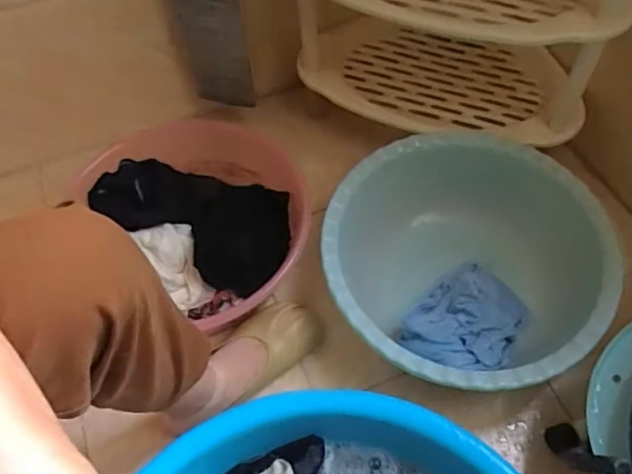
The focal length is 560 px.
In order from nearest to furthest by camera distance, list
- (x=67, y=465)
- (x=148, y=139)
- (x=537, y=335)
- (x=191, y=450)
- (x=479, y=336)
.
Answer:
(x=67, y=465) < (x=191, y=450) < (x=479, y=336) < (x=537, y=335) < (x=148, y=139)

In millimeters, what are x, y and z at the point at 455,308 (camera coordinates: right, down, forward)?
(183, 93, 729)

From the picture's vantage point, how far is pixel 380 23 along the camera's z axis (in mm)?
965

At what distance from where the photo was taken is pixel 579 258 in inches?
30.41

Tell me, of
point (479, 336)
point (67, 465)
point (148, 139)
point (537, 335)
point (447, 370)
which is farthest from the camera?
point (148, 139)

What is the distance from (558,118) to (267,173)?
45.3 centimetres

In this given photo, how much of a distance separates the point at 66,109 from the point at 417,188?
59.2cm

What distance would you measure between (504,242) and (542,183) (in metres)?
0.10

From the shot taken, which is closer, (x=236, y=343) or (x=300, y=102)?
(x=236, y=343)

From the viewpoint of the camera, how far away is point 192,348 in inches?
21.19

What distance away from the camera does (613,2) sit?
663mm

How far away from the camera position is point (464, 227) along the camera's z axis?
83.8 centimetres

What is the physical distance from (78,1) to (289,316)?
0.54 m

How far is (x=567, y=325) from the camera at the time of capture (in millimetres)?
766

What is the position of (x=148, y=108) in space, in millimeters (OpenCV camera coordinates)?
(-288, -222, 965)

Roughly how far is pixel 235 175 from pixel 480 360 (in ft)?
1.55

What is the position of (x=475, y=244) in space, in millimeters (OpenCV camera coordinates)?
(241, 11, 835)

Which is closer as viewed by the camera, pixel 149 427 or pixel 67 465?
pixel 67 465

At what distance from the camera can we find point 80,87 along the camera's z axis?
2.996 feet

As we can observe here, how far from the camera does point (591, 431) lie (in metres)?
0.60

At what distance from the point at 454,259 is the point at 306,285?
23.4 cm

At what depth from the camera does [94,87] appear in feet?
3.01

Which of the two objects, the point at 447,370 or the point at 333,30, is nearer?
the point at 447,370
